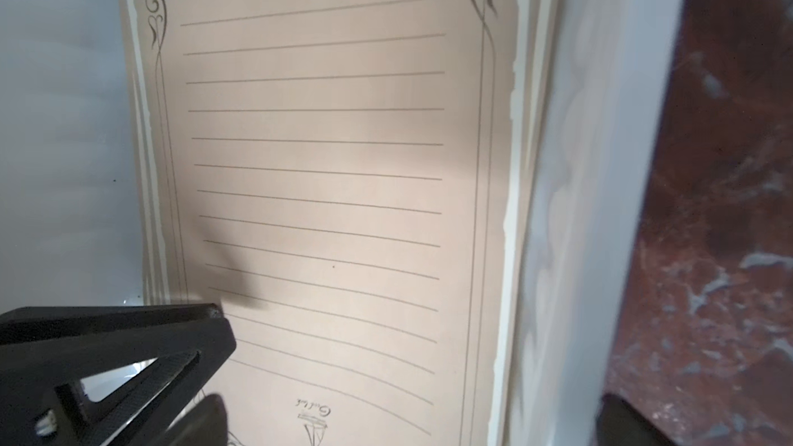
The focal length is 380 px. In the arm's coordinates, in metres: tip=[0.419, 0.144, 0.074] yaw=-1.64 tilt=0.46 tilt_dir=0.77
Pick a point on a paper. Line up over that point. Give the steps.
Paper: at (329, 29)
Going straight down, the gripper lands at: (462, 310)
Gap right in the picture: about -0.056 m
Gap up in the picture: about 0.101 m
Picture right, in the arm's axes = (cos(yaw), sin(yaw)) = (cos(-1.64), sin(-1.64)) = (-0.069, -0.998)
Picture up, in the arm's axes = (-sin(yaw), cos(yaw)) = (0.998, -0.069)
Move = gap right * picture right + gap up * picture up = -0.056 * (-0.069, -0.998) + 0.101 * (0.998, -0.069) = (0.105, 0.049) m
Target = tip + move = (0.419, 0.144) + (0.105, 0.049) = (0.524, 0.193) m
Length of the move = sqrt(0.105^2 + 0.049^2) = 0.116 m
Lined up to begin with (within 0.02 m)? 0.116 >= 0.02, so no
